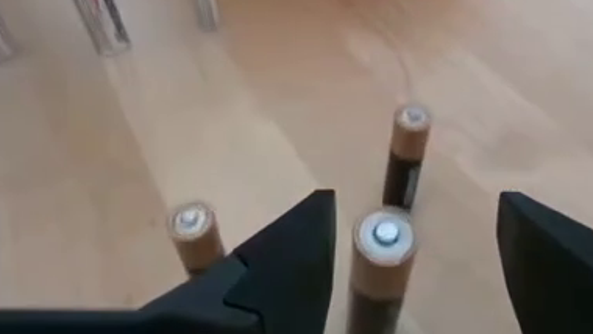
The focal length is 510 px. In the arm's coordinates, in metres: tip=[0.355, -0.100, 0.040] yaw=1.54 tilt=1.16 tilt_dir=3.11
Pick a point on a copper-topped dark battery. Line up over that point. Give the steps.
Copper-topped dark battery: at (412, 119)
Where the gripper would land: (409, 312)
Offset right in the picture ≈ 0.000 m
Offset up in the picture ≈ 0.033 m
Picture right, in the arm's axes = (cos(yaw), sin(yaw)) = (cos(1.54), sin(1.54)) = (0.031, 1.000)
Picture up, in the arm's axes = (-sin(yaw), cos(yaw)) = (-1.000, 0.031)
Move = offset right × picture right + offset up × picture up = 0.000 × (0.031, 1.000) + 0.033 × (-1.000, 0.031) = (-0.033, 0.001) m
New position = tip + move = (0.355, -0.100) + (-0.033, 0.001) = (0.322, -0.099) m
Distance to move = √((-0.033)² + 0.001²) = 0.033 m
Lined up to begin with (within 0.02 m)? 0.033 ≥ 0.02, so no
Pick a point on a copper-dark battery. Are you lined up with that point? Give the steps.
Copper-dark battery: at (386, 244)
Where the gripper would land: (409, 312)
Offset right in the picture ≈ -0.008 m
Offset up in the picture ≈ -0.009 m (measured in the arm's xy plane; from this camera angle, the point appears above the landing spot)
Picture right, in the arm's axes = (cos(yaw), sin(yaw)) = (cos(1.54), sin(1.54)) = (0.031, 1.000)
Picture up, in the arm's axes = (-sin(yaw), cos(yaw)) = (-1.000, 0.031)
Move = offset right × picture right + offset up × picture up = -0.008 × (0.031, 1.000) + (-0.009) × (-1.000, 0.031) = (0.009, -0.008) m
New position = tip + move = (0.355, -0.100) + (0.009, -0.008) = (0.364, -0.108) m
Distance to move = √(0.009² + (-0.008)²) = 0.012 m
Lined up (within 0.02 m)? 0.012 < 0.02, so yes
